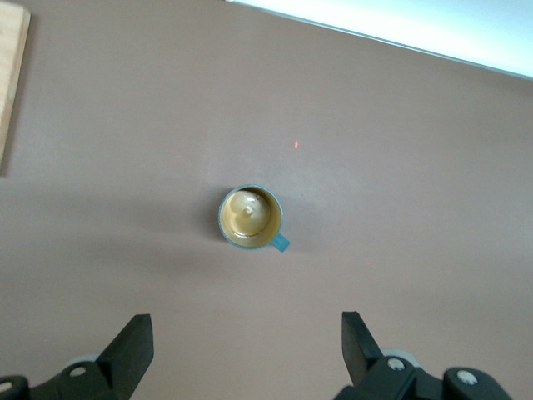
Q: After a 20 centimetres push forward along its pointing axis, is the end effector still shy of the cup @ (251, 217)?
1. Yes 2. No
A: 1
